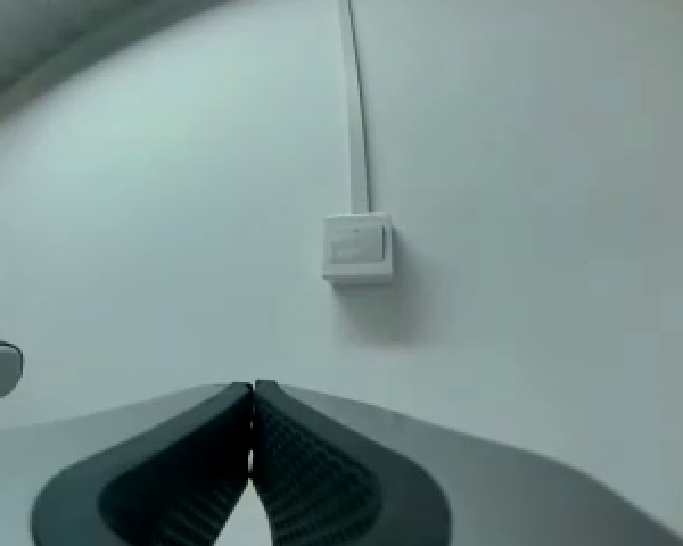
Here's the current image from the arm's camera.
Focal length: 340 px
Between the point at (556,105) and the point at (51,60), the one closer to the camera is the point at (556,105).
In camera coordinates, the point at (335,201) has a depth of 504 mm.
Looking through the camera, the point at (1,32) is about 926 mm away.
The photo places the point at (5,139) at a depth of 963 mm.
